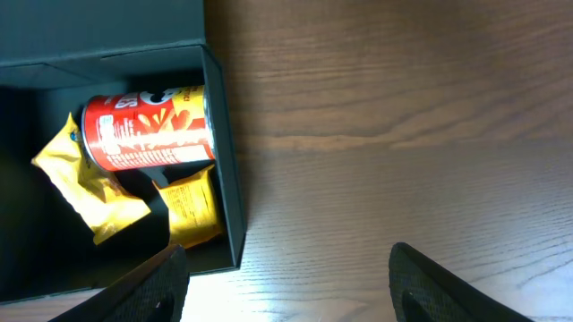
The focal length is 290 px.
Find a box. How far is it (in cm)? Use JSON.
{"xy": [84, 49], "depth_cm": 21.3}
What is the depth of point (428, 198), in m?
0.324
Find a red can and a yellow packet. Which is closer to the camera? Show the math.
Red can: at (146, 129), depth ~ 22.9 cm
Yellow packet: at (110, 209), depth ~ 26.5 cm
Comparison: 22.9 < 26.5
Closer: red can
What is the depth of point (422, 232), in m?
0.328
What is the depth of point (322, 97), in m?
0.306
